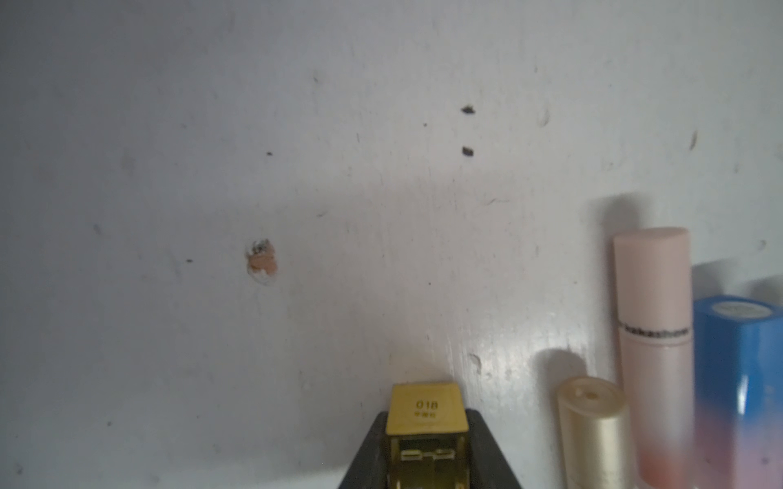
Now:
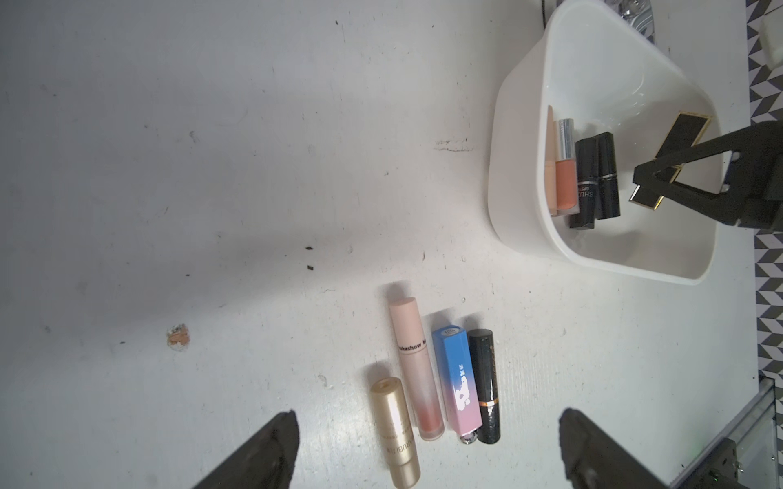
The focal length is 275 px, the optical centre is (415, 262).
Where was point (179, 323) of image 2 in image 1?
[261, 238]
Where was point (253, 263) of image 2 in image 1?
[367, 137]
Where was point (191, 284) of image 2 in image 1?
[273, 172]
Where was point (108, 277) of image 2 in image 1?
[157, 149]
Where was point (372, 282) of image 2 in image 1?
[580, 191]
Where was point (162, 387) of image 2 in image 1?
[242, 334]
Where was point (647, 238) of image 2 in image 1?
out of view
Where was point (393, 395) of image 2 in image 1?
[614, 422]
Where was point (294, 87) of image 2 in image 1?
out of view
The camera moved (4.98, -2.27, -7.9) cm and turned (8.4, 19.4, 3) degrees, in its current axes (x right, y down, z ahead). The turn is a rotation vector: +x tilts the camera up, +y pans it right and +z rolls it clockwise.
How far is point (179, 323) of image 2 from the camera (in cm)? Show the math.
In image 1: (261, 238)
Lens distortion: small
Without the rotation = (261, 238) rotated by (-8.4, -19.4, -3) degrees = (102, 291)
Disparity in x = 102 − 179 = -77 px
Pixels from centre = 102 − 415 = -313 px
Depth = (focal length × move right − pixels from centre × move ahead) ÷ disparity = (275 × 4.98 − (-313) × (-7.9)) ÷ (-77) = (1369.5 − 2472.7) ÷ (-77) = -1103.2 ÷ (-77) = 14.3 cm
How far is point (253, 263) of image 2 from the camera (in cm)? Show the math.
In image 1: (367, 137)
Lens distortion: small
Without the rotation = (367, 137) rotated by (-8.4, -19.4, -3) degrees = (260, 176)
Disparity in y = 176 − 263 = -87 px
Pixels from centre = 176 − 262 = -86 px
Depth = (focal length × move down − pixels from centre × move ahead) ÷ disparity = (275 × (-2.27) − (-86) × (-7.9)) ÷ (-87) = (-624.25 − 679.4) ÷ (-87) = -1303.65 ÷ (-87) = 15.0 cm
